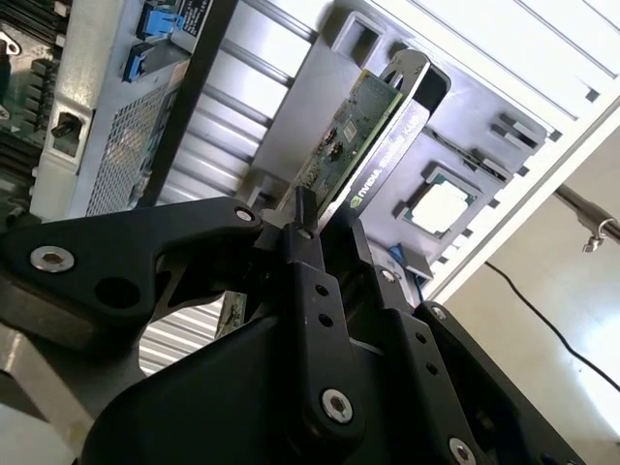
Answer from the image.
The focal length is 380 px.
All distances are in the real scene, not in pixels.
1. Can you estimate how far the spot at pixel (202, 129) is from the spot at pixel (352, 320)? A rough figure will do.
They're about 28 centimetres apart.
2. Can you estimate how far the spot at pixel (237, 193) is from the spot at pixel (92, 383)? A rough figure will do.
They're about 32 centimetres apart.
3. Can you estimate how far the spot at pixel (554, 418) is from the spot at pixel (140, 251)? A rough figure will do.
They're about 255 centimetres apart.
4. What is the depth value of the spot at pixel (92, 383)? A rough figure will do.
Maybe 6 centimetres.
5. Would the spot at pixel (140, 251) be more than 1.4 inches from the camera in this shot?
Yes.
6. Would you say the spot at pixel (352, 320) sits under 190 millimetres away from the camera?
Yes.
